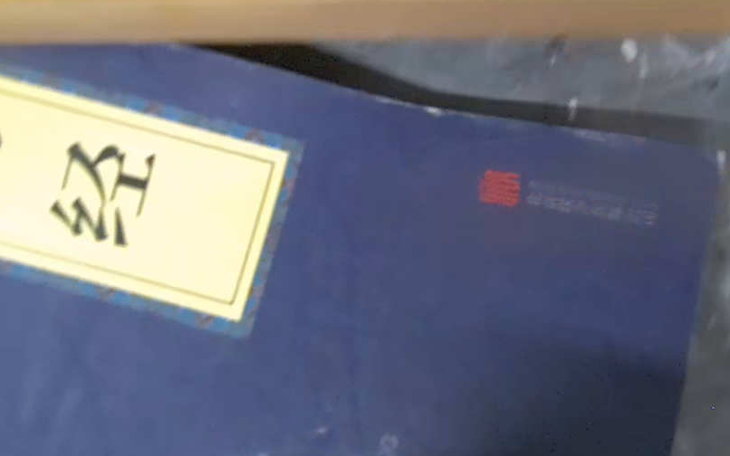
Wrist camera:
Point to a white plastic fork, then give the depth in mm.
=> I don't see any white plastic fork in this image.
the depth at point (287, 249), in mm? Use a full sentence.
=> Measured from the camera, point (287, 249) is 115 mm away.
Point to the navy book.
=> (97, 445)
